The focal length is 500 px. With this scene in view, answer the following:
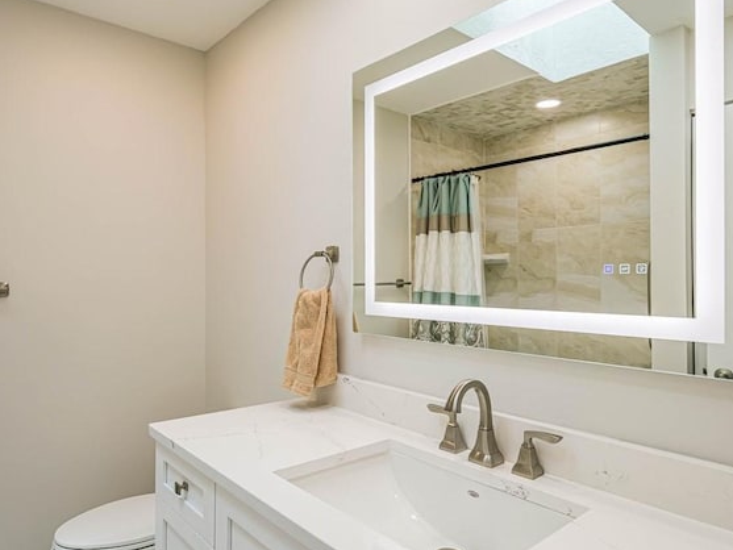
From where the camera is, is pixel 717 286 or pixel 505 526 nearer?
pixel 717 286

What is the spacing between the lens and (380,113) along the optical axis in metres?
1.52

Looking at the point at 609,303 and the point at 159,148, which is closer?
the point at 609,303

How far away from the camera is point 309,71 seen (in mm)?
1794

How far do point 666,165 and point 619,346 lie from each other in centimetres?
35

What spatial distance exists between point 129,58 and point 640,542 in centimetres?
249

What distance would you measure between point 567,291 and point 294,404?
988 mm

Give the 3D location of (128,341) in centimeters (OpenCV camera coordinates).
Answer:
(-106, 30, 222)

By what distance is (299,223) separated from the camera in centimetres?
184

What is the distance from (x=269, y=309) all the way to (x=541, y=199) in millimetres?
1203

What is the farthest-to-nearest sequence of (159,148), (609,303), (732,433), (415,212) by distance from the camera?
(159,148) → (415,212) → (609,303) → (732,433)

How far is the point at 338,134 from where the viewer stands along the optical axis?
166 centimetres

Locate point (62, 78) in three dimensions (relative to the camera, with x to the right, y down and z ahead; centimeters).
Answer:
(-126, -81, 206)

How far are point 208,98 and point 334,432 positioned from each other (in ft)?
5.97

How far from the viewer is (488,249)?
1.24 m

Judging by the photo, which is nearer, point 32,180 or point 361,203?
point 361,203

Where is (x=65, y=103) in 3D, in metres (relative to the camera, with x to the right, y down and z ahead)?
(-1.25, -0.71, 2.07)

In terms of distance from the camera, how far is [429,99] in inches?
54.4

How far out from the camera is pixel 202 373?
2454 mm

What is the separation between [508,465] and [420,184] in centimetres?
76

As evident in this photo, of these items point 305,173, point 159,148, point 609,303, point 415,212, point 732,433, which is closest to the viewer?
point 732,433

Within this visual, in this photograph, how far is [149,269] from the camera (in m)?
2.29

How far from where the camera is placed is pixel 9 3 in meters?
1.95
